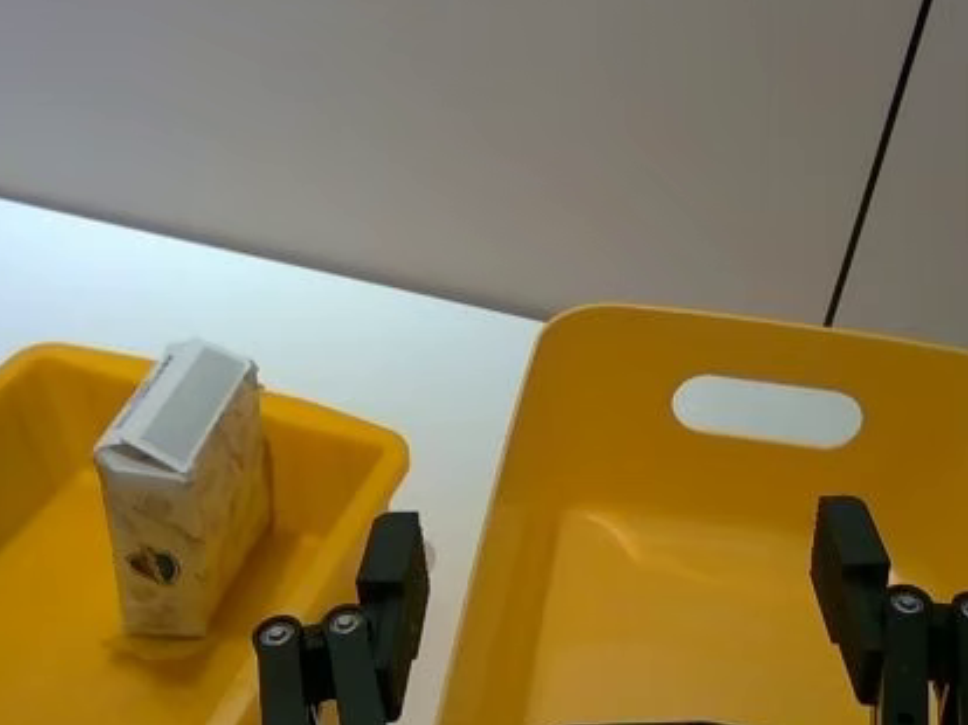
### The cream carton near [183, 457] is how far from the camera?
Approx. 305 mm.

### I'd like the real length of the cream carton near [183, 457], please.
Approx. 113 mm.

